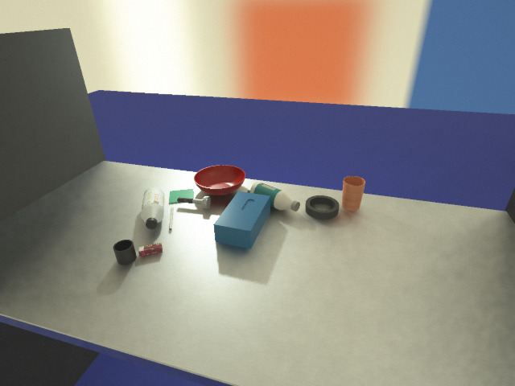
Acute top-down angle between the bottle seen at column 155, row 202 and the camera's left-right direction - 77°
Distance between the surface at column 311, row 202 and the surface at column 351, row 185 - 5 inches
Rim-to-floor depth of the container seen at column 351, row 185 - 3 inches
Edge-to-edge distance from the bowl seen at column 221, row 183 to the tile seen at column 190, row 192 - 1 inch
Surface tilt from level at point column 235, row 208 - 0°
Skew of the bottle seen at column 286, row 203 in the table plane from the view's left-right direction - 40°
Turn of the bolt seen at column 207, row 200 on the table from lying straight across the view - 12°
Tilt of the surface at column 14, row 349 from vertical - 0°
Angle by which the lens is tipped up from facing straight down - 60°
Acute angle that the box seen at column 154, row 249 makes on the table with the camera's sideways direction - 18°
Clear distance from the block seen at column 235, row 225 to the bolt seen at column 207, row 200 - 3 inches
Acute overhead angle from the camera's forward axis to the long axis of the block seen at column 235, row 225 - 18°
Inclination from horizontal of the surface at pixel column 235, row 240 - 90°
